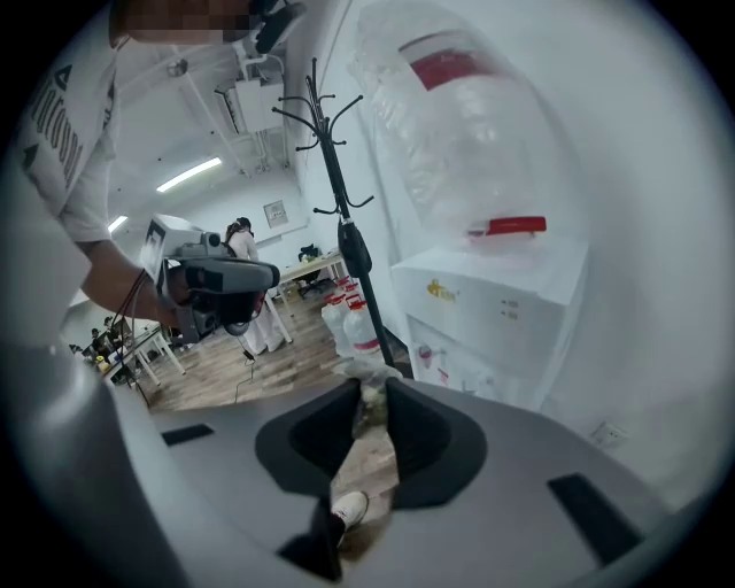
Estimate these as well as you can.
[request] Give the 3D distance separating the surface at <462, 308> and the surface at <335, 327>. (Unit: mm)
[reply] 1189
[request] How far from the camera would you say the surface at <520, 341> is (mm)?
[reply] 143
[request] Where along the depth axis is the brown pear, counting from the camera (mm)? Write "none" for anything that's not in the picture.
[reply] none
